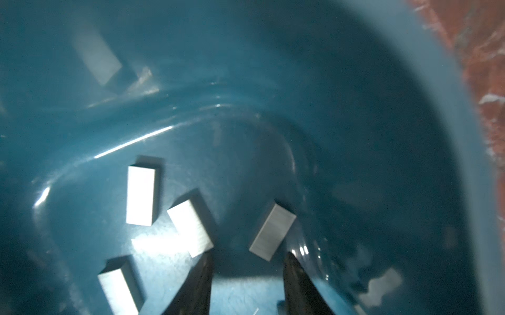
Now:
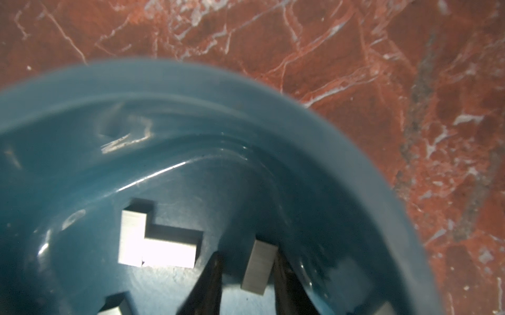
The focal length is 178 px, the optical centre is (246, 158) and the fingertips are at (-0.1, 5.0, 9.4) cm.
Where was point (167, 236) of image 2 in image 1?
[174, 198]
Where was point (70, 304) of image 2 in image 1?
[67, 266]
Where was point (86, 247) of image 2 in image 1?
[86, 207]
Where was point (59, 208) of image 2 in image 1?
[57, 162]
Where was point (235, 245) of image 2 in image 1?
[245, 212]
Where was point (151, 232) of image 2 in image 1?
[159, 193]
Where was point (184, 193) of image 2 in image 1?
[193, 154]
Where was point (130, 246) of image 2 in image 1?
[137, 204]
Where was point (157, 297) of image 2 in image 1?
[161, 261]
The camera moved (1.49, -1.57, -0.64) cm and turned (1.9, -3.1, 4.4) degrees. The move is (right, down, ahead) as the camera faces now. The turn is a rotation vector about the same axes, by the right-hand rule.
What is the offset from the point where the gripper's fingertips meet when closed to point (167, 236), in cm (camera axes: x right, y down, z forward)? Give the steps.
In image 1: (174, 198)
Lens distortion: small, but non-square pixels can throw off triangulation
Estimated depth: about 9.2 cm
Right of the camera: about -4.0 cm
Down from the camera: about 3.7 cm
Offset = (right, down, depth) - fingertips = (-4.0, 3.7, 9.2) - (-0.1, 5.0, 9.4) = (-3.9, -1.3, -0.2) cm
Would the fingertips close on that exact spot? maybe
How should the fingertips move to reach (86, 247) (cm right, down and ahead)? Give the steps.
In image 1: (86, 207)
Lens distortion: small, but non-square pixels can throw off triangulation
Estimated depth: about 9.5 cm
Right of the camera: about -8.5 cm
Down from the camera: about 4.4 cm
Offset = (right, down, depth) - fingertips = (-8.5, 4.4, 9.5) - (-0.1, 5.0, 9.4) = (-8.4, -0.6, 0.1) cm
Would the fingertips close on that exact spot? no
